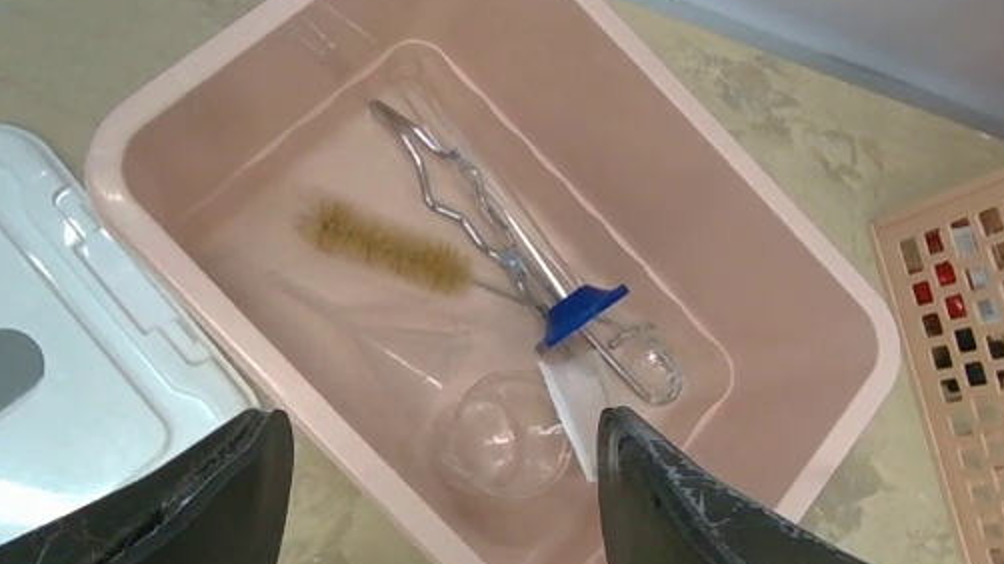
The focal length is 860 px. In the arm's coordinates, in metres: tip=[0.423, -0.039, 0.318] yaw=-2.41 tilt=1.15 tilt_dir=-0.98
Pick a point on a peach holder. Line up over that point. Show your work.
Peach holder: at (447, 9)
Where the gripper would land: (296, 501)
Offset right in the picture ≈ 0.052 m
Offset up in the picture ≈ 0.237 m
Picture right, in the arm's axes = (cos(yaw), sin(yaw)) = (cos(-2.41), sin(-2.41)) = (-0.744, -0.668)
Picture up, in the arm's axes = (-sin(yaw), cos(yaw)) = (0.668, -0.744)
Move = offset right × picture right + offset up × picture up = 0.052 × (-0.744, -0.668) + 0.237 × (0.668, -0.744) = (0.120, -0.211) m
New position = tip + move = (0.423, -0.039) + (0.120, -0.211) = (0.543, -0.250) m
Length of the move = √(0.120² + (-0.211)²) = 0.243 m
Lined up before moving (within 0.02 m)? 0.243 ≥ 0.02, so no
